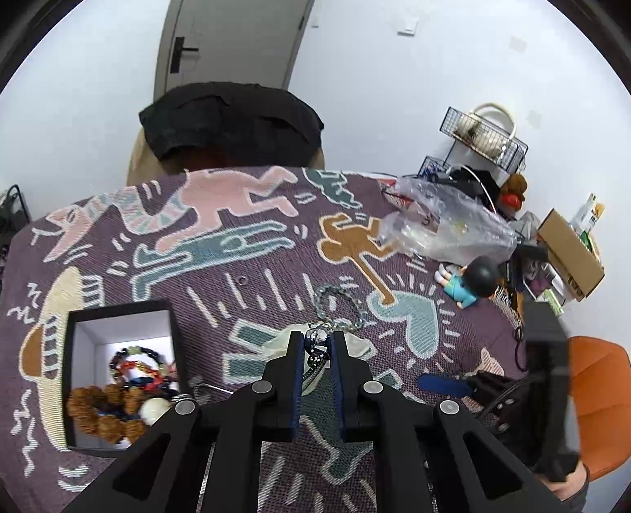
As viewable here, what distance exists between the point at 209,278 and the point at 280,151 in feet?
1.359

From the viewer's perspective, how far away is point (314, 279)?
313 mm

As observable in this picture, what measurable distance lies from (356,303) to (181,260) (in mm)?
221

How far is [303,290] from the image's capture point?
11.63 inches

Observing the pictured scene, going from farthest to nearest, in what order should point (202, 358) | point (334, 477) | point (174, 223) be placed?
point (174, 223), point (202, 358), point (334, 477)

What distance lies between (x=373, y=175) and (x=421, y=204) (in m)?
0.241

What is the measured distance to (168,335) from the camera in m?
0.198

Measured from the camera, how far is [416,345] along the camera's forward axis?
0.274 meters

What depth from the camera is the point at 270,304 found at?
26.8cm

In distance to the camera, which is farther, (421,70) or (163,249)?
(421,70)

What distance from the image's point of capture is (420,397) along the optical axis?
21.9 centimetres

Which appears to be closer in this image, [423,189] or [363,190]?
[423,189]

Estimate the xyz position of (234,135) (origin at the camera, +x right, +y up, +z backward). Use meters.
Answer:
(-0.198, 0.299, -0.544)

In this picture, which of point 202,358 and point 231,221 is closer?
point 202,358

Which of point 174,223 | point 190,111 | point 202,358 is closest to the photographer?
point 202,358

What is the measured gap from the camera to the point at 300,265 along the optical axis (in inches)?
12.82

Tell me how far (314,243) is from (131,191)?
30.6cm

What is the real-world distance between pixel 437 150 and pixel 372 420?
3.243 ft

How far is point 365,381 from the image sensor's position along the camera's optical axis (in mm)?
81

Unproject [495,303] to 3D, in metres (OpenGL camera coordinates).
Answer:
(0.339, -0.082, -0.377)

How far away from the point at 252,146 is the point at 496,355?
2.155ft

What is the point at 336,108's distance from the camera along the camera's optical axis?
3.861 ft

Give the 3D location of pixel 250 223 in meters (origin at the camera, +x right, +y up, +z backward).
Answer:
(-0.096, 0.049, -0.363)
